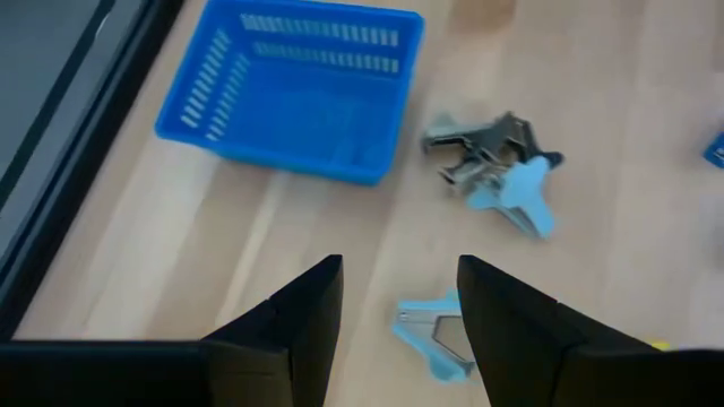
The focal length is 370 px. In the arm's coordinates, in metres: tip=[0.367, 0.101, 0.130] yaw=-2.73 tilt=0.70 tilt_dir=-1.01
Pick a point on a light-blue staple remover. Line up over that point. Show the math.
Light-blue staple remover: pixel (436, 337)
Spot straight below the gripper: (407, 304)
Offset right in the picture ≈ 0.017 m
Offset up in the picture ≈ -0.019 m
Picture right, in the arm's axes = (cos(yaw), sin(yaw)) = (cos(-2.73), sin(-2.73)) = (-0.916, -0.400)
Picture up, in the arm's axes = (-sin(yaw), cos(yaw)) = (0.400, -0.916)
Move = offset right × picture right + offset up × picture up = 0.017 × (-0.916, -0.400) + (-0.019) × (0.400, -0.916) = (-0.023, 0.011) m
Target = tip + move = (0.367, 0.101) + (-0.023, 0.011) = (0.344, 0.112) m
Distance to move = √((-0.023)² + 0.011²) = 0.025 m
Lined up before moving (within 0.02 m)? 0.025 ≥ 0.02, so no
